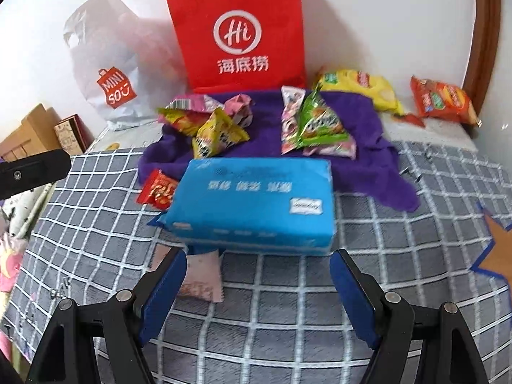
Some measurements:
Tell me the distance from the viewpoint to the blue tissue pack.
19.4 centimetres

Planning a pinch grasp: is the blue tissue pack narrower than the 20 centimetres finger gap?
yes

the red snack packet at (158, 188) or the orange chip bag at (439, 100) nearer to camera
the red snack packet

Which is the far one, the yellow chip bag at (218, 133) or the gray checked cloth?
the yellow chip bag

